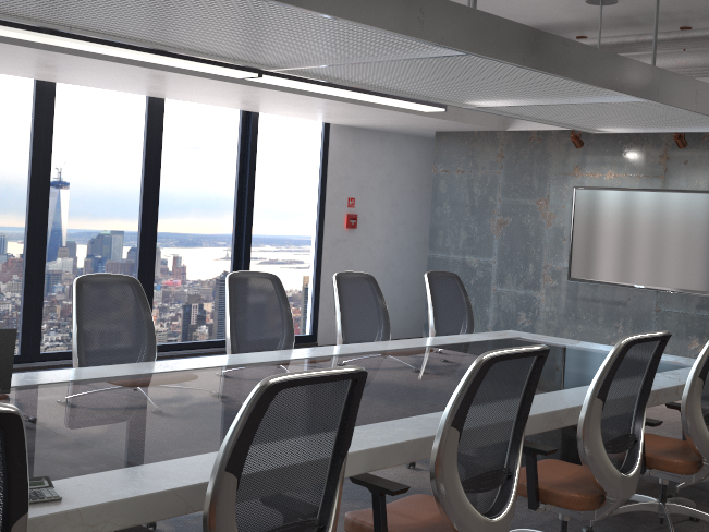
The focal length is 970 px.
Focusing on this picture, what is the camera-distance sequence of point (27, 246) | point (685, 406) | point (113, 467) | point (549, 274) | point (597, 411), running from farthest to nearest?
point (549, 274) → point (27, 246) → point (685, 406) → point (597, 411) → point (113, 467)

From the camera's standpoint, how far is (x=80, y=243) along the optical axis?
9064 millimetres

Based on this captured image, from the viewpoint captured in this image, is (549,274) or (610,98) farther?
(549,274)

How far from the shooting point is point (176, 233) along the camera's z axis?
9803mm

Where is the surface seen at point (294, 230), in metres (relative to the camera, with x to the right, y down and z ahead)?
(-0.67, -0.40, 10.83)

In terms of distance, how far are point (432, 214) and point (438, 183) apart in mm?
357

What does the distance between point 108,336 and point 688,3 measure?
5058mm

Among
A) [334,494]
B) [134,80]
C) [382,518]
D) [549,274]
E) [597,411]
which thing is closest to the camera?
[334,494]

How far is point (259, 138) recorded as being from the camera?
34.0ft

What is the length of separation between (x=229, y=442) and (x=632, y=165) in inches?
294

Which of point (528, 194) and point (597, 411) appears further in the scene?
point (528, 194)

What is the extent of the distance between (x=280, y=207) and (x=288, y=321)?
4.61 m

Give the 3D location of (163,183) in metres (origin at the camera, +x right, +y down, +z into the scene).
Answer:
(-1.89, -0.82, 9.64)

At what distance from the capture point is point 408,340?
6.41 metres

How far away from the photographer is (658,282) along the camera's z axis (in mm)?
8962

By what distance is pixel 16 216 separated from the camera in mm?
8605

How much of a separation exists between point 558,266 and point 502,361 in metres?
6.70

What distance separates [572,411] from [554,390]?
42cm

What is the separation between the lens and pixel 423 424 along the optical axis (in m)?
3.92

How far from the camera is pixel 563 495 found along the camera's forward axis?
160 inches

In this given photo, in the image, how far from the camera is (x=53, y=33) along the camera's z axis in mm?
5474

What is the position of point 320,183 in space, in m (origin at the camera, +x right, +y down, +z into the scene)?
(-0.38, -0.94, 11.04)

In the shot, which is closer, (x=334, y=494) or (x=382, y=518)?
(x=334, y=494)
